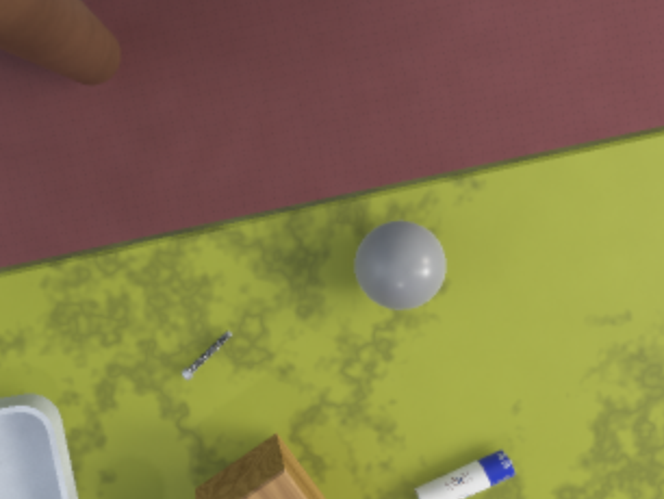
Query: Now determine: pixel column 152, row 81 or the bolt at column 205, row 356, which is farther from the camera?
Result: Pixel column 152, row 81
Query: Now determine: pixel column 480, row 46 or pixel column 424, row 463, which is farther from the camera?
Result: Pixel column 480, row 46
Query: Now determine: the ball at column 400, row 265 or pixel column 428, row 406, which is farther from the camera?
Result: Pixel column 428, row 406
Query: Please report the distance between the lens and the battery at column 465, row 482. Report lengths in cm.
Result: 41.6 centimetres
